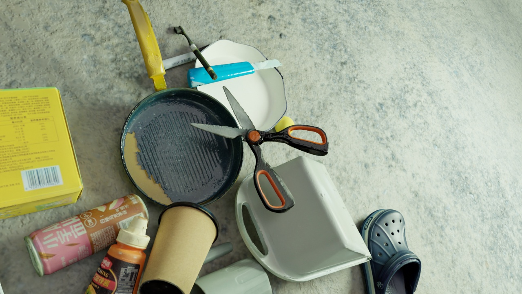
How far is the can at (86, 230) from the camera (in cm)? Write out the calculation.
Edges: (30, 257), (146, 207)
Real span parallel to the image plane ≈ 17.1 cm
Apparent span = √((146 − 30)² + (257 − 207)²) = 126 px
Focal length ≈ 370 px
Distance from the camera = focal length × real span ÷ apparent span = 370 × 17.1 ÷ 126 = 50.2 cm
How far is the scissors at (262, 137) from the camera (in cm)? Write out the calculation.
Edges: (193, 123), (291, 208)
Real span parallel to the image plane ≈ 20.9 cm
Apparent span = √((291 − 193)² + (208 − 123)²) = 130 px
Distance from the camera = focal length × real span ÷ apparent span = 370 × 20.9 ÷ 130 = 59.5 cm
